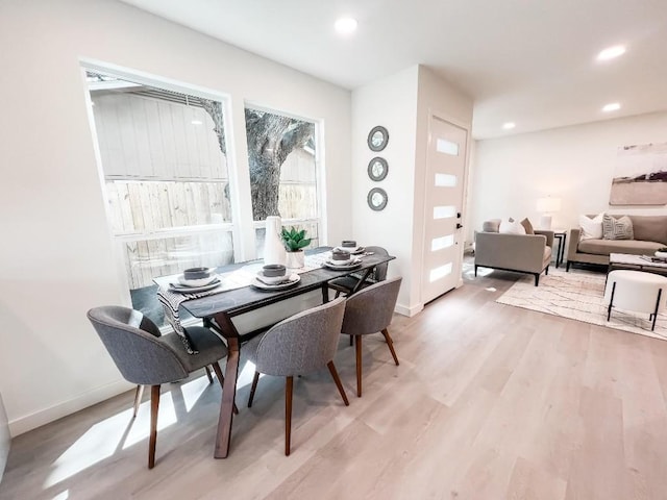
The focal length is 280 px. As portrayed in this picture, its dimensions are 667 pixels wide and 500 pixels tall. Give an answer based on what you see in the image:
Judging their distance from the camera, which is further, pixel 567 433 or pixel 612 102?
pixel 612 102

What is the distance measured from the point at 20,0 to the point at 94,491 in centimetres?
254

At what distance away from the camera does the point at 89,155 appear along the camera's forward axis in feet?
5.80

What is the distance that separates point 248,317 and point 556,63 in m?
3.67

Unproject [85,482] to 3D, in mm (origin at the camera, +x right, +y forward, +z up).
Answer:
(-1197, 1350, -1127)

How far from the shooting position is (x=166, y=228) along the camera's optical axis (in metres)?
2.24

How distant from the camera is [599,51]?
2438 millimetres

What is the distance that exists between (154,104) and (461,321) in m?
3.43

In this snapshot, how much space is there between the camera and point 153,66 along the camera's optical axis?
6.48ft

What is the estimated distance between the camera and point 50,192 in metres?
1.66

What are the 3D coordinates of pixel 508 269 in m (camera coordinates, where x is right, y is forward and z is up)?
(2.68, 4.28, -0.30)

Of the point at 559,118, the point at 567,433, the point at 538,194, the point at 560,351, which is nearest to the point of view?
the point at 567,433

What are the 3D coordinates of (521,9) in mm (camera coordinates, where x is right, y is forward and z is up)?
(1277, 1895, 1631)

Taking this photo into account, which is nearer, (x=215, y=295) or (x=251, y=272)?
(x=215, y=295)

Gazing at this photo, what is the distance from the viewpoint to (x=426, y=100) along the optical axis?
9.37ft

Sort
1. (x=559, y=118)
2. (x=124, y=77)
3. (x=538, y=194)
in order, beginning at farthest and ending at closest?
(x=538, y=194) > (x=559, y=118) > (x=124, y=77)

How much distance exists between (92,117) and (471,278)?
4816 millimetres

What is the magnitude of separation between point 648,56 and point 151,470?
4880mm

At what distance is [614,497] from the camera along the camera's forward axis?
1.24 meters

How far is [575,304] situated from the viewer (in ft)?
11.0

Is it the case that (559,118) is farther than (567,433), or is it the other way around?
(559,118)

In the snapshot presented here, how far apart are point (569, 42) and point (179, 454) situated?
158 inches

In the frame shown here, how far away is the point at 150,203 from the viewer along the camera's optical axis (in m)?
2.16
